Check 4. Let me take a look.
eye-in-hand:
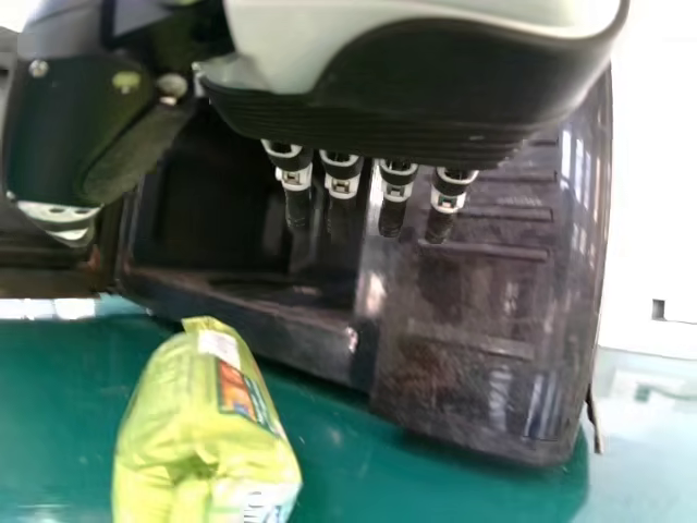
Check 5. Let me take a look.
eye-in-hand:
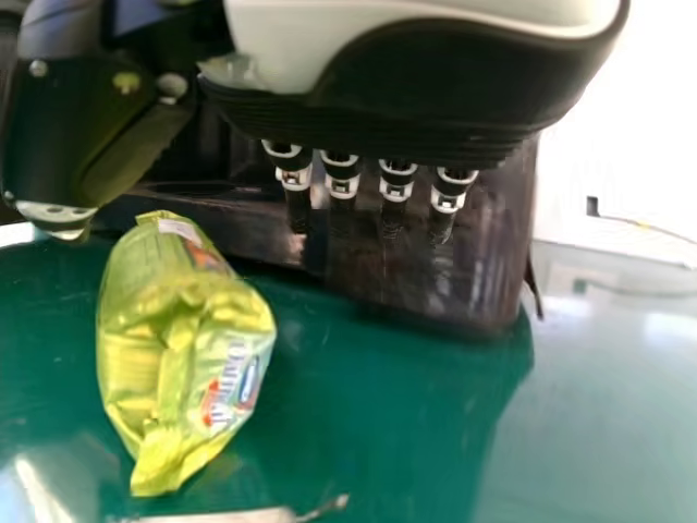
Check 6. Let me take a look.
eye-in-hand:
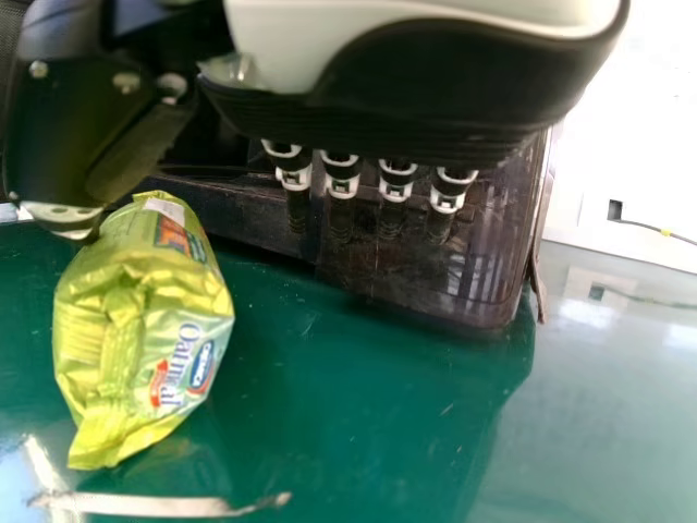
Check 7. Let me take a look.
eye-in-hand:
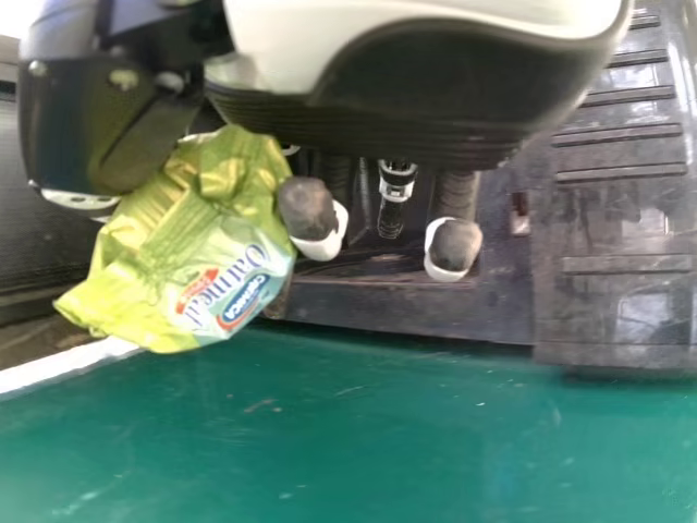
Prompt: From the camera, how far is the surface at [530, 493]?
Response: about 11.4 centimetres

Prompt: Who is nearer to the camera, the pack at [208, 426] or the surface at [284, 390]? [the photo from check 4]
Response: the pack at [208, 426]

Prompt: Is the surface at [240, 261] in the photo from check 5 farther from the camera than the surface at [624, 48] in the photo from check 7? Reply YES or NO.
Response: YES

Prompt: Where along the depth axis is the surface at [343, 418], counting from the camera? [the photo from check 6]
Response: about 12.5 centimetres

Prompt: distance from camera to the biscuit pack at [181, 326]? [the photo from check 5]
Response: about 9.8 centimetres

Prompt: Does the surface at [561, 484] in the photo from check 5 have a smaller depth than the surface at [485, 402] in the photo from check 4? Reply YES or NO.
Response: YES

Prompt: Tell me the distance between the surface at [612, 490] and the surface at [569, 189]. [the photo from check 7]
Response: about 13.6 centimetres

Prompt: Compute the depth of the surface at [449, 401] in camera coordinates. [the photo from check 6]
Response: about 14.1 centimetres

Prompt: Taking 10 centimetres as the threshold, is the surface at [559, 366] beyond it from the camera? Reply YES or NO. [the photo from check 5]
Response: YES

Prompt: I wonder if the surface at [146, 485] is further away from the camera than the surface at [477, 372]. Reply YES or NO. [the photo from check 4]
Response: NO

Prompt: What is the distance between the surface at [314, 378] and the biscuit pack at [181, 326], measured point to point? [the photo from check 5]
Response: about 7.6 centimetres

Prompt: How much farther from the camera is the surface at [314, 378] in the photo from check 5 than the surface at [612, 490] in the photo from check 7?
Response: 5.5 centimetres

